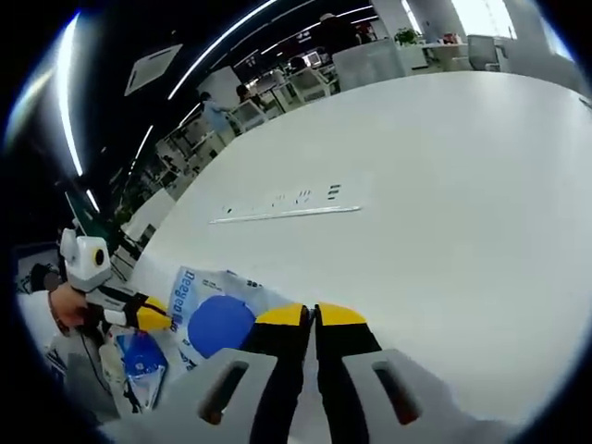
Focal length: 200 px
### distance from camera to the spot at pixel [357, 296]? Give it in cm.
13.5 cm

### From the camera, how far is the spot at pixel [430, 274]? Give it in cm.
11.6 cm

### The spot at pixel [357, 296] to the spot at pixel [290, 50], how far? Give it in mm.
3331 mm

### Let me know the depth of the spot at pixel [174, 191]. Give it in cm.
399.5 cm

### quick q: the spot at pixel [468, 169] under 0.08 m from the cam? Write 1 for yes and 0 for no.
0

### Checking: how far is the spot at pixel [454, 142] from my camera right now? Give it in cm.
18.6 cm

